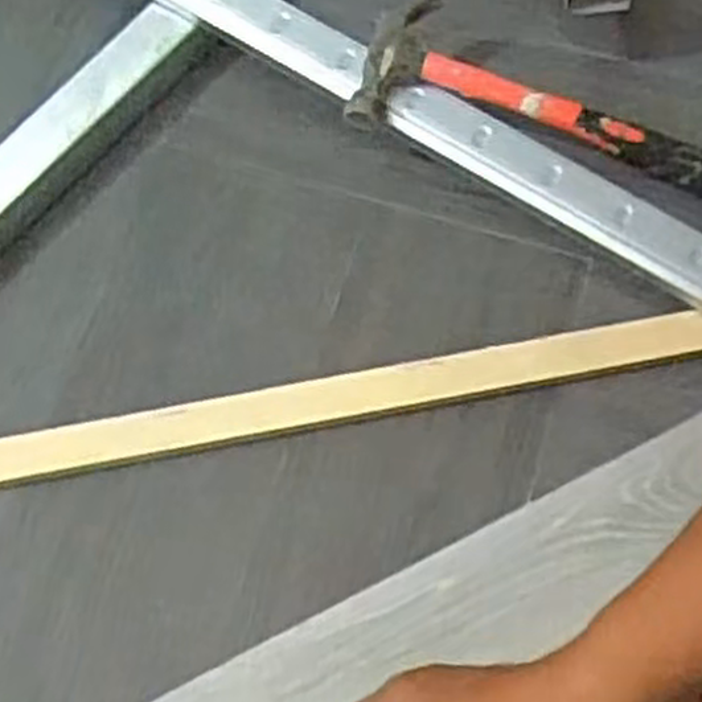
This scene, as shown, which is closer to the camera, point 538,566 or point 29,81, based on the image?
point 538,566

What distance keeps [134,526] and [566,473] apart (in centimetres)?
26.9

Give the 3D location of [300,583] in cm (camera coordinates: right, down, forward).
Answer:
(-3.0, 14.1, 65.1)

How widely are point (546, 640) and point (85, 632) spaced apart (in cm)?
27.5

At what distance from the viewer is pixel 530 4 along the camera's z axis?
0.71 m

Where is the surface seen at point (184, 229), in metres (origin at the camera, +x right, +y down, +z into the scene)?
(-0.108, -0.079, 0.681)

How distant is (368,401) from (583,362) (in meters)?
0.14

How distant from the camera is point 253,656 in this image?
24.57 inches

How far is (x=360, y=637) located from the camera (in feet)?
2.05

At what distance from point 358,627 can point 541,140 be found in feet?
1.05

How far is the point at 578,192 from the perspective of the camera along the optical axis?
25.57 inches

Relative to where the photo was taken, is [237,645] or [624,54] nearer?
[237,645]

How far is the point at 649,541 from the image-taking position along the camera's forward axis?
2.081 feet

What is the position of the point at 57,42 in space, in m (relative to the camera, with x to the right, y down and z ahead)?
(-0.200, -0.210, 0.711)

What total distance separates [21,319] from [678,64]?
18.54 inches

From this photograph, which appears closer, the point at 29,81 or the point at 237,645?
the point at 237,645

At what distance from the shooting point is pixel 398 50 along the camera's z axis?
64.8 cm

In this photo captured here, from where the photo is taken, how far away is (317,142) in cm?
70.3

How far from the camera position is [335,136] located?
27.68 inches

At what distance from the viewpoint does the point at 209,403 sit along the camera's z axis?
646 mm

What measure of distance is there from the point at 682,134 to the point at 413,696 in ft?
1.41
